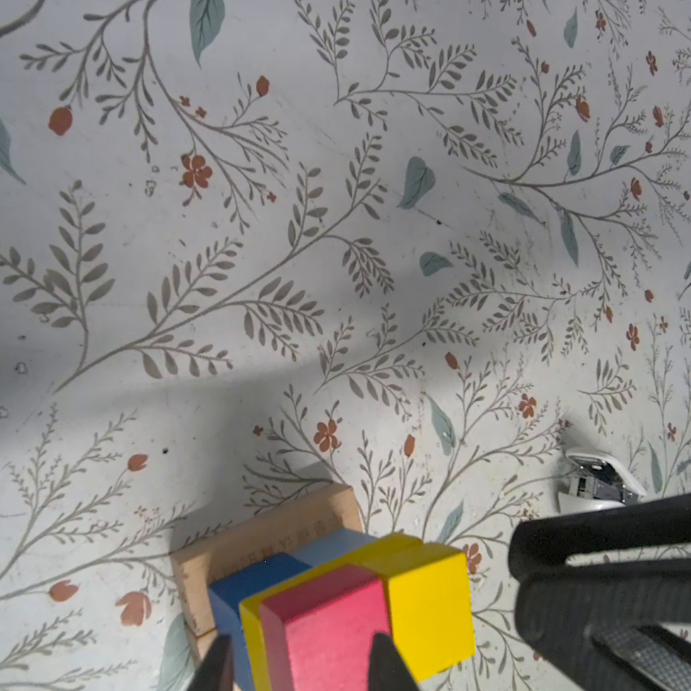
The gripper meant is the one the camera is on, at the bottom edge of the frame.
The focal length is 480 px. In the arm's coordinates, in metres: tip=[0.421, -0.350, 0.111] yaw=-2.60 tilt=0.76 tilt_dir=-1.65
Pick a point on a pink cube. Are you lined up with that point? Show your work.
Pink cube: pixel (322, 642)
Spot straight below the gripper: (183, 578)
Error right in the image ≈ 0.017 m
Error up in the image ≈ -0.004 m
Image right, in the arm's axes = (cos(yaw), sin(yaw)) = (cos(-2.60), sin(-2.60)) = (-0.857, -0.516)
Image up, in the arm's axes = (-sin(yaw), cos(yaw)) = (0.516, -0.857)
Move = error right × image right + error up × image up = 0.017 × (-0.857, -0.516) + (-0.004) × (0.516, -0.857) = (-0.017, -0.005) m
New position = tip + move = (0.421, -0.350) + (-0.017, -0.005) = (0.404, -0.355) m
Length of the move = √((-0.017)² + (-0.005)²) = 0.018 m
Lined up (within 0.02 m)? 0.018 < 0.02, so yes
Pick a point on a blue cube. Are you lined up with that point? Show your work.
Blue cube: pixel (234, 583)
Spot straight below the gripper: (183, 578)
Error right in the image ≈ 0.015 m
Error up in the image ≈ -0.002 m
Image right, in the arm's axes = (cos(yaw), sin(yaw)) = (cos(-2.60), sin(-2.60)) = (-0.857, -0.516)
Image up, in the arm's axes = (-sin(yaw), cos(yaw)) = (0.516, -0.857)
Move = error right × image right + error up × image up = 0.015 × (-0.857, -0.516) + (-0.002) × (0.516, -0.857) = (-0.014, -0.006) m
New position = tip + move = (0.421, -0.350) + (-0.014, -0.006) = (0.407, -0.356) m
Length of the move = √((-0.014)² + (-0.006)²) = 0.015 m
Lined up (within 0.02 m)? 0.015 < 0.02, so yes
